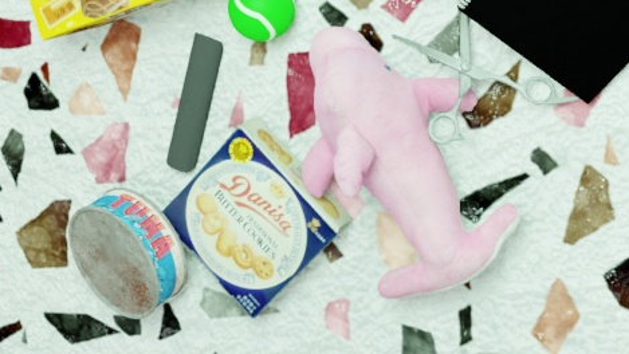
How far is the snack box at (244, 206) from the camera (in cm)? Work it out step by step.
Edges: (201, 166), (301, 270)
Real span ≈ 14.4 cm
Span in the image = sqrt((301 - 201)^2 + (270 - 166)^2) = 144 px
Focal length ≈ 1230 px
Depth = focal length * real span / span in the image = 1230 * 14.4 / 144 = 123.0 cm
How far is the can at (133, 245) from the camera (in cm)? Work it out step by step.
Edges: (93, 201), (164, 303)
Real span ≈ 12.9 cm
Span in the image = sqrt((164 - 93)^2 + (303 - 201)^2) = 124 px
Depth = focal length * real span / span in the image = 1230 * 12.9 / 124 = 128.0 cm
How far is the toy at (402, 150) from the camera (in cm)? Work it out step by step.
Edges: (329, 26), (450, 288)
Real span ≈ 26.0 cm
Span in the image = sqrt((450 - 329)^2 + (288 - 26)^2) = 289 px
Depth = focal length * real span / span in the image = 1230 * 26.0 / 289 = 110.7 cm
